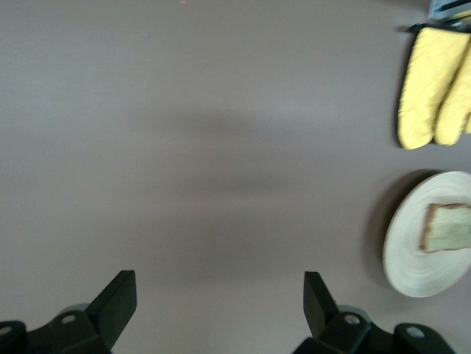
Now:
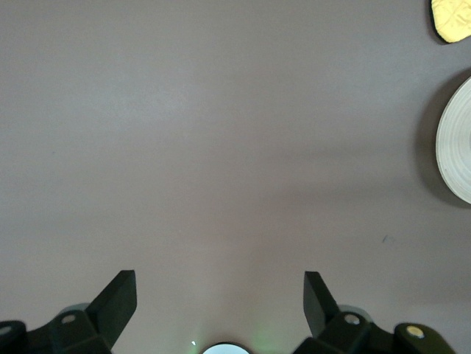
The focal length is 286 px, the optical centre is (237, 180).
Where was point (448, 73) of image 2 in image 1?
[400, 174]
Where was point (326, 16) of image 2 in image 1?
[312, 101]
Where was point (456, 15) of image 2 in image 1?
[417, 126]
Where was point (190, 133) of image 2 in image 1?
[138, 213]
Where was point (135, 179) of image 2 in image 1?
[46, 268]
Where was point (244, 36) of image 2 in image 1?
[224, 105]
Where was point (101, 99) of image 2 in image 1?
[1, 154]
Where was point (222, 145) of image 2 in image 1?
[177, 229]
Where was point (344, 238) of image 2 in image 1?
[292, 325]
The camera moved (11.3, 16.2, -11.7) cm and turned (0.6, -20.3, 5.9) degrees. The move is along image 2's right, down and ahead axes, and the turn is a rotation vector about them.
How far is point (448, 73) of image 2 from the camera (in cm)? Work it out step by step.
Match in image 1: (400, 174)
Lens distortion: small
Without the rotation = (400, 174) rotated by (-0.6, 20.3, -5.9) degrees = (575, 146)
Shift in x = 575 - 448 = 127 px
Pixels from centre = 575 - 237 = 338 px
Depth = (focal length * move right - pixels from centre * move ahead) / shift = (286 * 11.3 - 338 * (-11.7)) / 127 = (3231.8 - (-3954.6)) / 127 = 7186.4 / 127 = 56.6 cm
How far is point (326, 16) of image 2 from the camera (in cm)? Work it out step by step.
Match in image 1: (312, 101)
Lens distortion: small
Without the rotation = (312, 101) rotated by (-0.6, 20.3, -5.9) degrees = (426, 76)
Shift in x = 426 - 326 = 100 px
Pixels from centre = 426 - 237 = 189 px
Depth = (focal length * move right - pixels from centre * move ahead) / shift = (286 * 11.3 - 189 * (-11.7)) / 100 = (3231.8 - (-2211.3)) / 100 = 5443.1 / 100 = 54.4 cm
